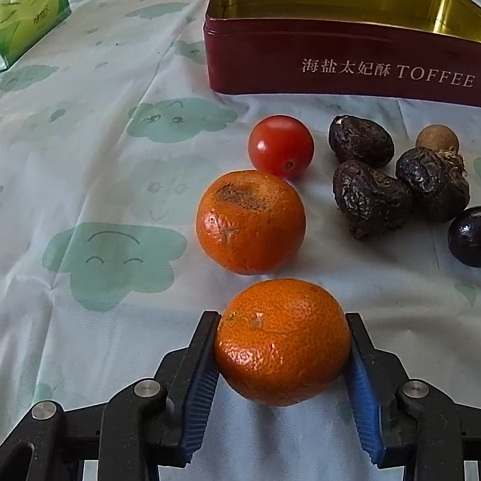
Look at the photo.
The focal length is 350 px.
- Does a band rising from the image's bottom edge touch the cherry tomato at 279,141 before it touches the green tissue pack at 30,4?
- Yes.
- To get the green tissue pack at 30,4 sliding toward the tangerine at 282,344, which side of it do I hit, left or right, camera view?
- Left.
- When the green tissue pack at 30,4 is dragged toward the photo's centre, which side of it trails, left or right?
- Left.
- If the rule is 'grab the tangerine at 282,344 unless it is farther from the camera than the cherry tomato at 279,141', should the tangerine at 282,344 be grabbed?
- Yes.
